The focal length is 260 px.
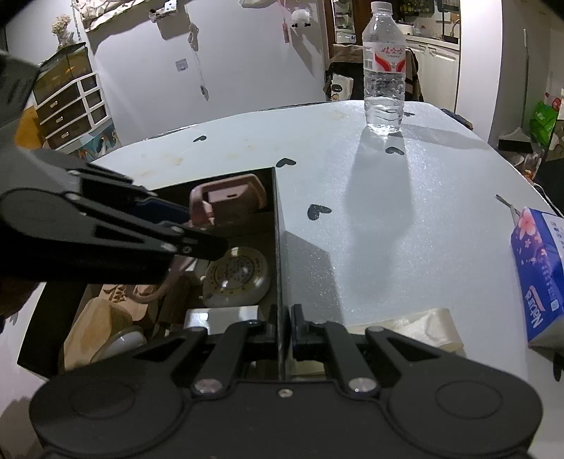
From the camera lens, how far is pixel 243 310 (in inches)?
6.41

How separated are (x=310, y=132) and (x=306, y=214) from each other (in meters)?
0.215

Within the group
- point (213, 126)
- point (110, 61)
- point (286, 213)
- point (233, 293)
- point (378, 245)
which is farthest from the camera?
point (110, 61)

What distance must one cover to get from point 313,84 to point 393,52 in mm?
950

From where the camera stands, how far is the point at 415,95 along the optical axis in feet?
3.244

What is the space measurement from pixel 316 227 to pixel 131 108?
1369 mm

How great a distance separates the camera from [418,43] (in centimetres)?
158.8

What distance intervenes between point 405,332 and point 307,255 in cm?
10.6

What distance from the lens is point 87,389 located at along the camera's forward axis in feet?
0.140

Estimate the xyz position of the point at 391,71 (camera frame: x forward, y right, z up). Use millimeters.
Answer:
(309, 156, 260)

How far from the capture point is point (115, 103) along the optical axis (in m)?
1.025

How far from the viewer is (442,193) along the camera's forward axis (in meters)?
0.267

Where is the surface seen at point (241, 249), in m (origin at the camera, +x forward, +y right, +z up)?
(0.214, -0.038, -0.004)

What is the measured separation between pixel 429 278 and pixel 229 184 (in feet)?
0.567

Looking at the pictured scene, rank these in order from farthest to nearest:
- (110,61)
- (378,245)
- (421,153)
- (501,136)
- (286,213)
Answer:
(501,136) → (110,61) → (421,153) → (286,213) → (378,245)

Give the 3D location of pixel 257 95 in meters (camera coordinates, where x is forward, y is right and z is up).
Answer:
(1.118, -0.146, 0.721)

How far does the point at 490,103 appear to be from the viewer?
108.3 cm

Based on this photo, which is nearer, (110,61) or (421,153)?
(421,153)

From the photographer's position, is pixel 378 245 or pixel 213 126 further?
pixel 213 126

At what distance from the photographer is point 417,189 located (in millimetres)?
276

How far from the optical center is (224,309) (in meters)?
0.165

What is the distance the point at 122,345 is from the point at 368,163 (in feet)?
1.089
